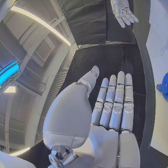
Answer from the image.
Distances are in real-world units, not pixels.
- the spot at pixel (136, 100)–the spot at pixel (75, 26) distance: 1.475 meters.
- which nearer the spot at pixel (72, 54) or the spot at pixel (75, 26): The spot at pixel (75, 26).
- depth reading for the spot at pixel (121, 64): 0.770 meters.
- range to the spot at pixel (129, 41): 0.840 meters.
- farther target (the spot at pixel (95, 37), the spot at pixel (42, 84)): The spot at pixel (42, 84).
- camera-to-spot at pixel (136, 100) distance: 0.518 meters.
